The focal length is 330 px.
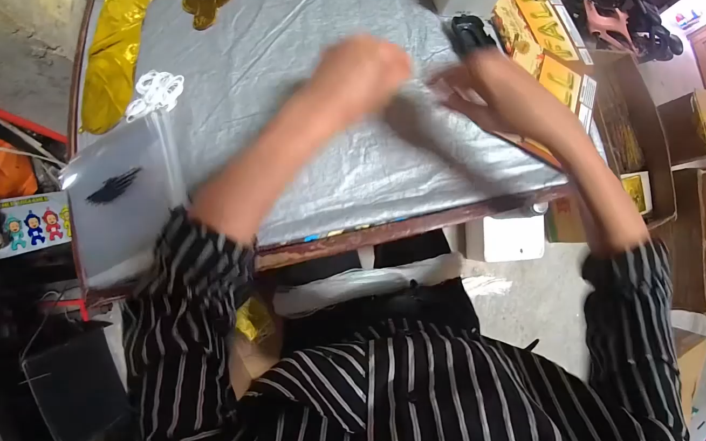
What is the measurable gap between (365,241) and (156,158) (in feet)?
1.001

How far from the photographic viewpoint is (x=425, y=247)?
2.058 feet

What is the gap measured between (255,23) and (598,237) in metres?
0.544

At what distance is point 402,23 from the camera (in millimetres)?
440

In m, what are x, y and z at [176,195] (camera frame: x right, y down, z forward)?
(-0.234, -0.034, 0.395)

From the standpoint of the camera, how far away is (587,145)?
241mm

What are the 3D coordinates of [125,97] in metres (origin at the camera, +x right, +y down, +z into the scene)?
(-0.362, -0.198, 0.413)

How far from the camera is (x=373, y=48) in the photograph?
0.274 meters

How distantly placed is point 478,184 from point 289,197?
250 mm

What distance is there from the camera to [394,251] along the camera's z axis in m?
0.644

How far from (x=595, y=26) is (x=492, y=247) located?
1030mm

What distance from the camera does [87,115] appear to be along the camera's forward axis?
0.410 metres

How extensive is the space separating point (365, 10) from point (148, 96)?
0.355 metres

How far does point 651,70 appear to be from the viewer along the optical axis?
104.0 cm

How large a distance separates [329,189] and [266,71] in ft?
0.649

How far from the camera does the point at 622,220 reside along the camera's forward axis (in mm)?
246

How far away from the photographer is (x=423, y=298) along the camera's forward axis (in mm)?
479

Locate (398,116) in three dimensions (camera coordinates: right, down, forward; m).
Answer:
(0.060, -0.140, 0.430)
